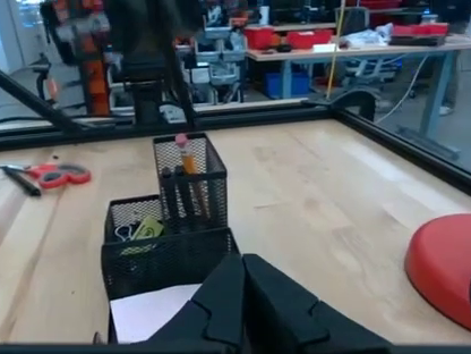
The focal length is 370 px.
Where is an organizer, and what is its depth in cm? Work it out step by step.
Position in the image: (194, 193)
Endpoints: (160, 186), (226, 178)
Span in the image = sqrt((226 - 160)**2 + (186 - 178)**2) = 66 px
True span ~ 5.0 cm
Depth = focal length * true span / span in the image = 370 * 5.0 / 66 = 28.0 cm
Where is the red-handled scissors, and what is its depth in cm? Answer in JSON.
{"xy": [52, 175], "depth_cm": 51.4}
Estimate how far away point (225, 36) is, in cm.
195.0
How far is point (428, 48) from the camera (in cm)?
209.7
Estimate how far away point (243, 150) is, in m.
0.583
